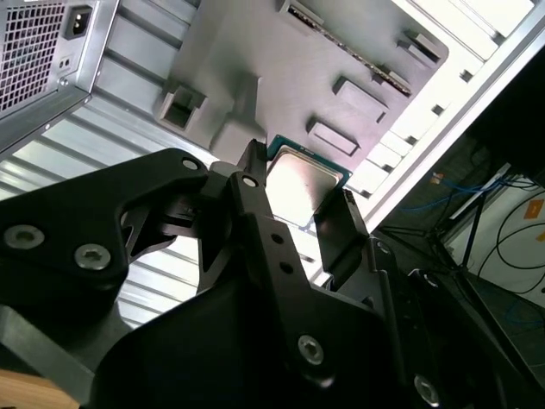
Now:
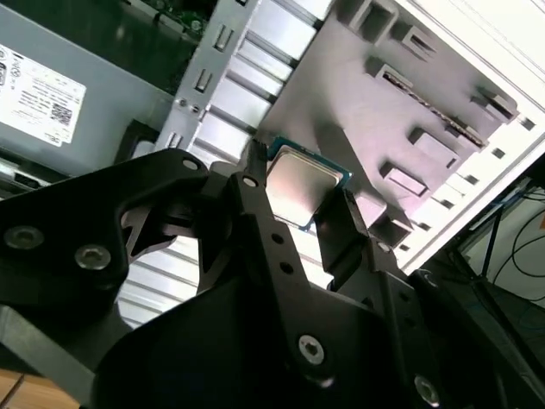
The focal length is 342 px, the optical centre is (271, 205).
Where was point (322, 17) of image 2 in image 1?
out of view
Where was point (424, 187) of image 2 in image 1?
[355, 146]
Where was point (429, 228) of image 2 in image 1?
[369, 195]
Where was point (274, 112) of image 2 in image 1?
[182, 60]
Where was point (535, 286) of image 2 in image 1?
[521, 278]
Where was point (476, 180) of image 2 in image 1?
[416, 141]
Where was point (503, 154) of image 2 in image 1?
[442, 110]
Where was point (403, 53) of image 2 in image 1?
out of view
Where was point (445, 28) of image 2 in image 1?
out of view
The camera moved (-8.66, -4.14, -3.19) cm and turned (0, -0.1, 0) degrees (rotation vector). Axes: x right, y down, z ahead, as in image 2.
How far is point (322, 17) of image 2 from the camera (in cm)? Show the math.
Match in image 1: out of view, so can't triangulate
Estimated depth ≈ 30.4 cm
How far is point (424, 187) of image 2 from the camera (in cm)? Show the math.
Match in image 1: (355, 146)
Lens distortion: small
Without the rotation = (355, 146) rotated by (0, 0.1, 0) degrees = (356, 146)
Shift in x = 356 - 424 = -68 px
Pixels from centre = 356 - 271 = 85 px
Depth = (focal length × move right - pixels from centre × move ahead) / shift = (342 × (-8.66) - 85 × (-3.19)) / (-68) = (-2961.72 - (-271.15)) / (-68) = -2690.57 / (-68) = 39.6 cm
